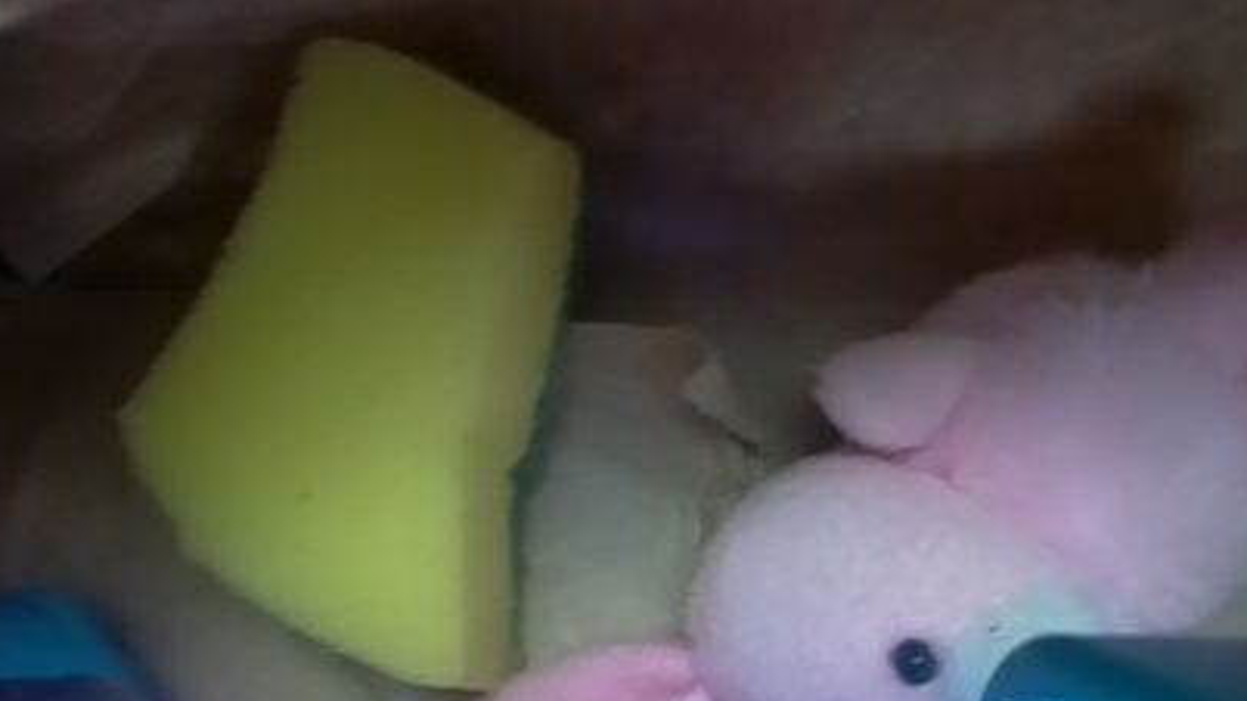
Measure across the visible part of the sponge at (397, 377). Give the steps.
True size ≈ 5.4 cm
Endpoints: (278, 615), (527, 122)
Size in the image = √((527 - 278)² + (615 - 122)²) = 552 px
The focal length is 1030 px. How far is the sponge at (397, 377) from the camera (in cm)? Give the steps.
Distance = focal length · true size / size in the image = 1030 · 5.4 / 552 = 10.1 cm
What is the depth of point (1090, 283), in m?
0.10
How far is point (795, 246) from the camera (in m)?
0.13
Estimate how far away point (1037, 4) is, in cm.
10.8
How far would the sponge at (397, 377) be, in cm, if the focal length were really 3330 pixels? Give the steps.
Distance = focal length · true size / size in the image = 3330 · 5.4 / 552 = 32.6 cm
